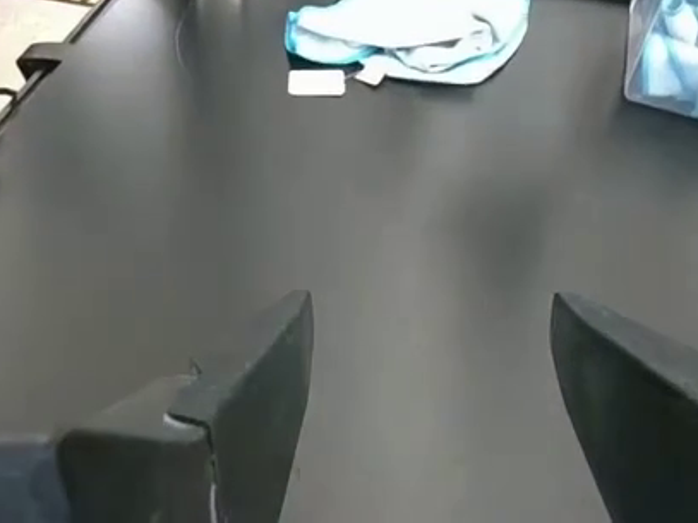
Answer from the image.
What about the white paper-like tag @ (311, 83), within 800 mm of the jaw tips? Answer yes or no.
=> Yes.
